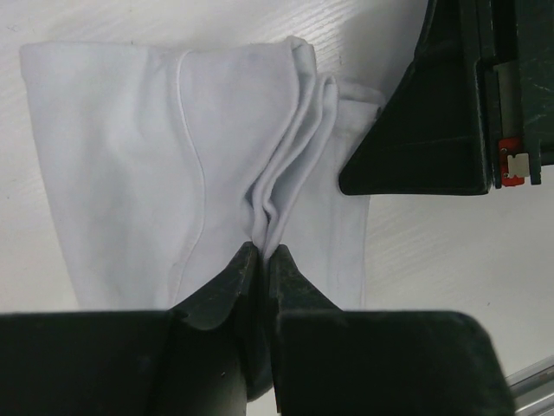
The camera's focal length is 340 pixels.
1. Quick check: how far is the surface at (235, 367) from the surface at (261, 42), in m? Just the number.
0.170
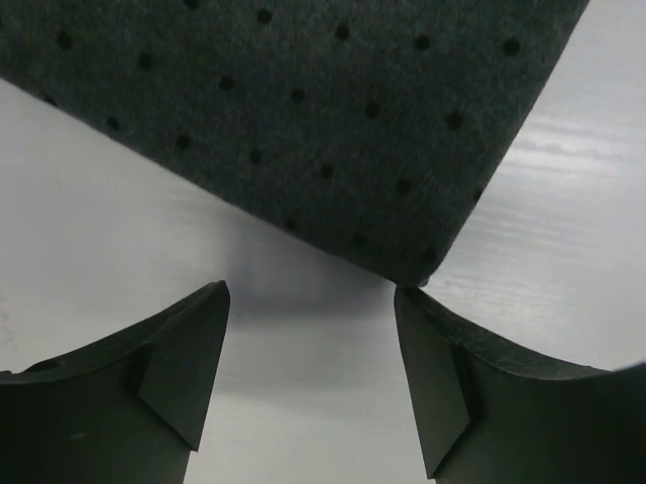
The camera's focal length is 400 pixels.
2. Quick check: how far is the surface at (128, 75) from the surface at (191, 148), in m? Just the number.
0.026
